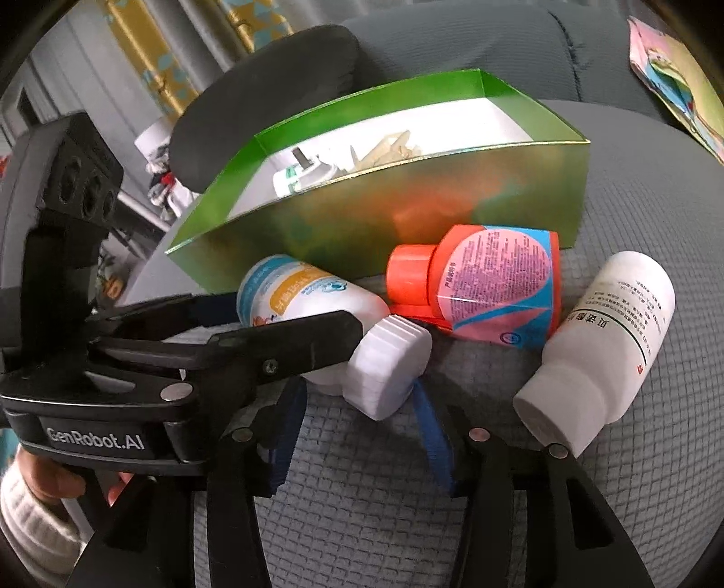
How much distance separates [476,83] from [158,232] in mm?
1354

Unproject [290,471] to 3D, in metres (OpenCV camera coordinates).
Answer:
(-0.035, 0.080, 0.118)

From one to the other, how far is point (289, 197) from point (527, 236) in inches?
4.36

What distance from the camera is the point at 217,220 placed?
0.213 m

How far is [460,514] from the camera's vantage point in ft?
0.272

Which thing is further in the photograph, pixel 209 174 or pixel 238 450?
pixel 209 174

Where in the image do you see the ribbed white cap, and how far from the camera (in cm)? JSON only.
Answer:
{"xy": [389, 367], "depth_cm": 9.3}

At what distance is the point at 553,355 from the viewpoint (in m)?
0.079

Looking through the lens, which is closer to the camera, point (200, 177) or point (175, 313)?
point (175, 313)

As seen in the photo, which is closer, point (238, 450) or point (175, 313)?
point (238, 450)

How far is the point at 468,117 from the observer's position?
0.224 m

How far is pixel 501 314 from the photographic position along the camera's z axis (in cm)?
9.7

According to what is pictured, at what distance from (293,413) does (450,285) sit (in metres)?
0.077

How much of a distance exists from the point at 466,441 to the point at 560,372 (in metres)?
0.038

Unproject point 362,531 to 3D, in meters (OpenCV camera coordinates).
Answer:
(0.001, 0.095, 0.091)

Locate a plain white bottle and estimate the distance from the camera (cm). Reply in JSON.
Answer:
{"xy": [597, 353], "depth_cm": 6.4}

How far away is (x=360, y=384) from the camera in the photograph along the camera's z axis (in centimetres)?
9.8

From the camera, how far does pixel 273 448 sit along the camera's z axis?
0.216 ft

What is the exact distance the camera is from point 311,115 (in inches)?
9.63
